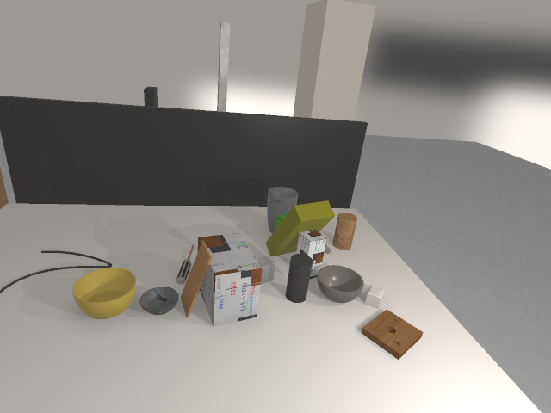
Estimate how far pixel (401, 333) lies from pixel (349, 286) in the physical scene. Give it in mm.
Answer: 149
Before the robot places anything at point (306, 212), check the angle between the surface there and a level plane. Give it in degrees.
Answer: 34
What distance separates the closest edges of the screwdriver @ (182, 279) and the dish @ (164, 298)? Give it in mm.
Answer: 37
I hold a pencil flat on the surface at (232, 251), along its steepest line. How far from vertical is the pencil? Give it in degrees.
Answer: 90
